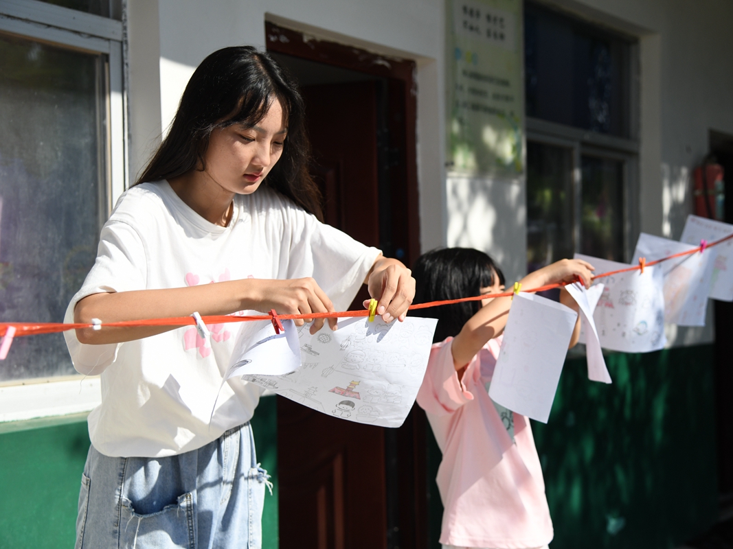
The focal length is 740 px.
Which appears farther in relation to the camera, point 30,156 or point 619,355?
point 619,355

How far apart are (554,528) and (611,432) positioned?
70cm

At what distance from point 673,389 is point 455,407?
9.65 ft

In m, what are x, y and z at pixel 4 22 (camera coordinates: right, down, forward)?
(-1.08, -0.75, 2.23)

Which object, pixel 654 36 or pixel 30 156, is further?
pixel 654 36

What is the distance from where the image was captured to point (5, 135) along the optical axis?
227cm

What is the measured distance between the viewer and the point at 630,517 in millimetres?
4339

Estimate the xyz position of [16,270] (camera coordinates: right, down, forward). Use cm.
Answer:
(-107, -1, 227)

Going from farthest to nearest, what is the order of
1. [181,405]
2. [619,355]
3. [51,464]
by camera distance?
[619,355] > [51,464] > [181,405]

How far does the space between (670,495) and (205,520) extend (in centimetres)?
387

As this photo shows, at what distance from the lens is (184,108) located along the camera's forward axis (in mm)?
1595

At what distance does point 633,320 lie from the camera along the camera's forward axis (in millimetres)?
2379

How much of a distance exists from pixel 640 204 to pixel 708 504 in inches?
83.5

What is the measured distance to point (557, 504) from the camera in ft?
12.5

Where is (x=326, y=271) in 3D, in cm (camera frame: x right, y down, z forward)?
(-10, -1, 185)

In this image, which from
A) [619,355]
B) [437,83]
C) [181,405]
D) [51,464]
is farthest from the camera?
[619,355]

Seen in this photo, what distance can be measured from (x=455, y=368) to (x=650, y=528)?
10.1ft

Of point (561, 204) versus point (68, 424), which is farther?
point (561, 204)

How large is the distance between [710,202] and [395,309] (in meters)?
3.75

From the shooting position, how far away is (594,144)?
4367 millimetres

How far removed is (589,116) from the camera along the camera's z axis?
14.5ft

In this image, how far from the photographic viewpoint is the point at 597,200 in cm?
446

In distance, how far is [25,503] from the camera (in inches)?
82.5
